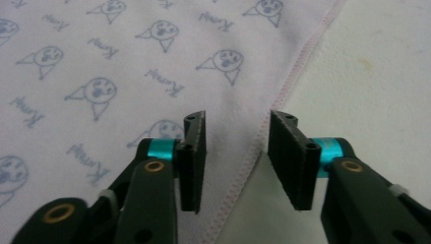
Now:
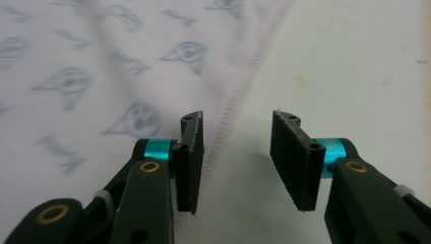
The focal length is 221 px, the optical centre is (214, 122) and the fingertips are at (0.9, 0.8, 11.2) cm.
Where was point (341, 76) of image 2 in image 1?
[409, 60]
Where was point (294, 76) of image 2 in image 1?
[358, 58]
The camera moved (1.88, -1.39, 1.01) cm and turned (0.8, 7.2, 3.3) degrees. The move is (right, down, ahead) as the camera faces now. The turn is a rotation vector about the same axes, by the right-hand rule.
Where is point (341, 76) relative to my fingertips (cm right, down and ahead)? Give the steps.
In image 1: (409, 60)
Lens distortion: small
Corrected for the turn = (409, 60) rotated by (-0.8, -7.2, -3.3) degrees = (360, 60)
Disparity in x = 360 − 341 = 19 px
Pixels from centre = 360 − 214 = 146 px
Depth = (focal length × move right − pixels from centre × move ahead) ÷ disparity = (221 × 1.88 − 146 × 1.01) ÷ 19 = (415.48 − 147.46) ÷ 19 = 268.02 ÷ 19 = 14.1 cm
Right of the camera = (x − centre x) × depth ÷ focal length = (341 − 214) × 14.1 ÷ 221 = 8.1 cm
Down from the camera = (y − centre y) × depth ÷ focal length = (76 − 122) × 14.1 ÷ 221 = -2.9 cm
From the fingertips = (right, down, depth) − fingertips = (8.1, -2.9, 14.1) − (0.9, 0.8, 11.2) = (7.2, -3.7, 2.9) cm
If I closed now, would that point be between the fingertips? no
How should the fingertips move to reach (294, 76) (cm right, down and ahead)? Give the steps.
In image 1: (358, 58)
Lens distortion: small
Corrected for the turn = (358, 58) rotated by (-0.8, -7.2, -3.3) degrees = (317, 59)
Disparity in x = 317 − 294 = 23 px
Pixels from centre = 317 − 214 = 103 px
Depth = (focal length × move right − pixels from centre × move ahead) ÷ disparity = (221 × 1.88 − 103 × 1.01) ÷ 23 = (415.48 − 104.03) ÷ 23 = 311.45 ÷ 23 = 13.5 cm
Right of the camera = (x − centre x) × depth ÷ focal length = (294 − 214) × 13.5 ÷ 221 = 4.9 cm
Down from the camera = (y − centre y) × depth ÷ focal length = (76 − 122) × 13.5 ÷ 221 = -2.8 cm
From the fingertips = (right, down, depth) − fingertips = (4.9, -2.8, 13.5) − (0.9, 0.8, 11.2) = (4.0, -3.6, 2.3) cm
If I closed now, would that point be between the fingertips? no
